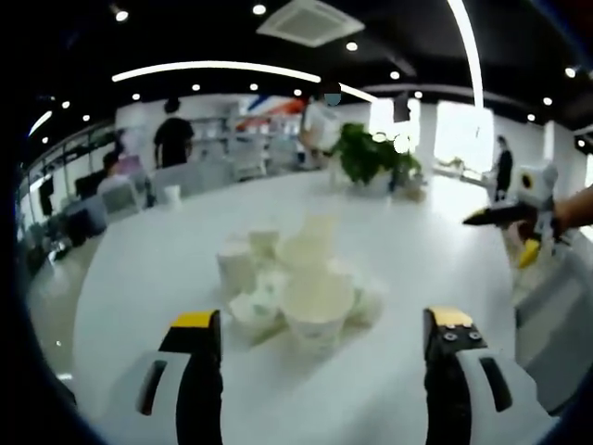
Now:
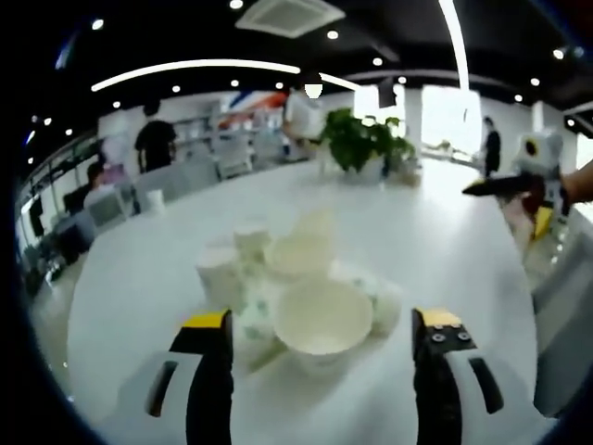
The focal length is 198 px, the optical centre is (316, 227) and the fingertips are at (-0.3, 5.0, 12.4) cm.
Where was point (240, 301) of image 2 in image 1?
[251, 285]
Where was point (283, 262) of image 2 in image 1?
[291, 256]
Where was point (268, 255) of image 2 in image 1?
[277, 249]
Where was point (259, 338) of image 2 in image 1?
[266, 315]
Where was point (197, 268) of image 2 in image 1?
[217, 256]
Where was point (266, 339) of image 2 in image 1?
[271, 316]
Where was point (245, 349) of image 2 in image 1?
[252, 324]
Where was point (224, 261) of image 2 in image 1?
[239, 253]
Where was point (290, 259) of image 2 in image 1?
[296, 253]
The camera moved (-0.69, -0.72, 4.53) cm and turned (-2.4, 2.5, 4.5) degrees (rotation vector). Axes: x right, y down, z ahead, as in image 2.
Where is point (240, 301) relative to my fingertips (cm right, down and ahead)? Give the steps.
Same point in image 1: (251, 285)
Lens distortion: too large to triangulate
Estimated depth: about 19.8 cm
Right of the camera: about -8.5 cm
Down from the camera: about 8.2 cm
From the fingertips = (right, down, depth) - fingertips = (-8.5, 8.2, 19.8) - (-0.3, 5.0, 12.4) = (-8.2, 3.2, 7.4) cm
Between the fingers? no
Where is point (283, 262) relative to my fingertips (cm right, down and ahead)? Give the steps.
Same point in image 1: (291, 256)
Lens distortion: small
With the camera's turn undone = (291, 256) rotated by (2.4, -2.5, -4.5) degrees = (284, 250)
Shift in y = 250 - 262 = -12 px
Pixels from centre = 250 - 227 = 23 px
Depth = (focal length * move down - pixels from centre * move ahead) / shift = (198 * (-0.72) - 23 * 4.53) / (-12) = (-142.56 - 104.19) / (-12) = -246.75 / (-12) = 20.6 cm
Right of the camera = (x - centre x) * depth / focal length = (283 - 316) * 20.6 / 198 = -3.4 cm
Down from the camera = (y - centre y) * depth / focal length = (262 - 227) * 20.6 / 198 = 3.6 cm
From the fingertips = (right, down, depth) - fingertips = (-3.4, 3.6, 20.6) - (-0.3, 5.0, 12.4) = (-3.1, -1.4, 8.2) cm
Between the fingers? no
